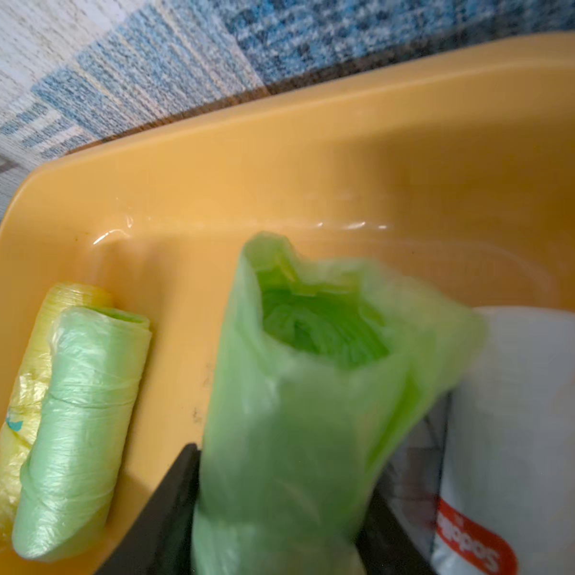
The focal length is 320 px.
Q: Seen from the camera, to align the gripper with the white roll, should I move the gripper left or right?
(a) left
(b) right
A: b
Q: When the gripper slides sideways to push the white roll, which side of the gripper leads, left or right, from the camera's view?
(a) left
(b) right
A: b
